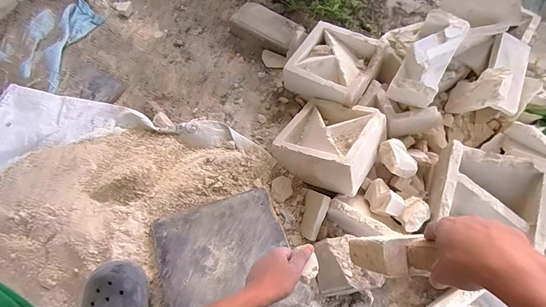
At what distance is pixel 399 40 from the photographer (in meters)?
0.869

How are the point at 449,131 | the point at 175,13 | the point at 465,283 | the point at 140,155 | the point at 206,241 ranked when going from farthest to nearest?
the point at 175,13 > the point at 449,131 > the point at 140,155 > the point at 206,241 > the point at 465,283

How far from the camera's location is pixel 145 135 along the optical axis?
82.0 centimetres

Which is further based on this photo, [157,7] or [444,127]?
[157,7]

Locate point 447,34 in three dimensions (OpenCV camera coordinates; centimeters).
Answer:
(38.6, -26.4, 73.8)

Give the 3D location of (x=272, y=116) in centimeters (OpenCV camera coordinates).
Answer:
(-0.1, -9.6, 87.5)

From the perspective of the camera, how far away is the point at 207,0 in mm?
1087

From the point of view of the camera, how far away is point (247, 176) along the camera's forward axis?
0.757m

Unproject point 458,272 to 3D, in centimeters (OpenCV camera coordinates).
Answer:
(16.9, 10.8, 30.3)

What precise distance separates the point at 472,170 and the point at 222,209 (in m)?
0.543

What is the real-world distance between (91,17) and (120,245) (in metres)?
0.741

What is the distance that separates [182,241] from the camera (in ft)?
2.119

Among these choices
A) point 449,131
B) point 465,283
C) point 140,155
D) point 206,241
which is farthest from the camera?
point 449,131

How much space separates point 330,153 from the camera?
0.695 metres

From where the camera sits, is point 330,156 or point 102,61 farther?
point 102,61

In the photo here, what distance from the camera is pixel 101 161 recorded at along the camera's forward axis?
0.749 metres

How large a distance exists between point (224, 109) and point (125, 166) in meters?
0.279

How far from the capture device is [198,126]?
814mm

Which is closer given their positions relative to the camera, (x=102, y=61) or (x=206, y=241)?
(x=206, y=241)

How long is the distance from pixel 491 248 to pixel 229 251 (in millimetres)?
459

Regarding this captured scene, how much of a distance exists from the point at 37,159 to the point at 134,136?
20.7 cm

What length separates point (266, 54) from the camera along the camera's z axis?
3.115 ft

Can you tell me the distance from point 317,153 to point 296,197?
11.9cm
